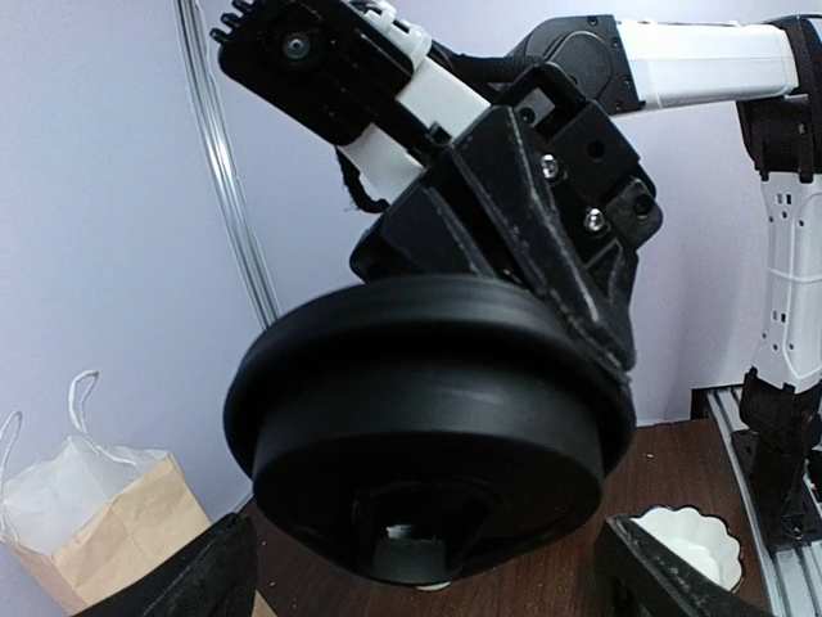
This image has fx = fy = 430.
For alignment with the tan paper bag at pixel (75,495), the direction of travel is left.
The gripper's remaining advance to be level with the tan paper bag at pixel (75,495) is 5.8 inches.
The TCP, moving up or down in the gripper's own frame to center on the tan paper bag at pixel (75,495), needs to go 7.9 inches down.
